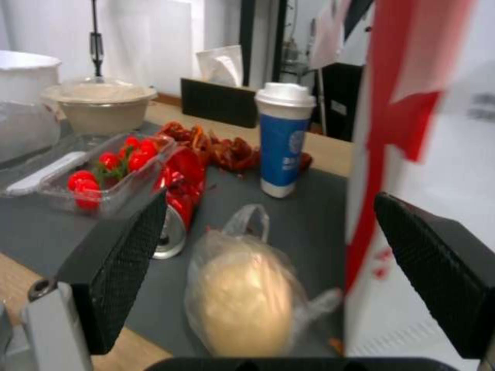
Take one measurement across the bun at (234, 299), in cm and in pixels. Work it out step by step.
Actual size ≈ 6.9 cm
Opposite edges: (201, 299), (292, 299)
Size in pixels = 292 - 201 = 91 px
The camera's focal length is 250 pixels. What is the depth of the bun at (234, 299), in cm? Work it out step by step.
Distance from the camera = focal length * actual size / size in pixels = 250 * 6.9 / 91 = 19.0 cm
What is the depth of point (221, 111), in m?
0.708
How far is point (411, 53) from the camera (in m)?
0.157
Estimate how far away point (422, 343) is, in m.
0.167
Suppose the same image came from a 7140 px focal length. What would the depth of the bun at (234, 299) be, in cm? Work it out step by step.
Distance from the camera = focal length * actual size / size in pixels = 7140 * 6.9 / 91 = 541.4 cm
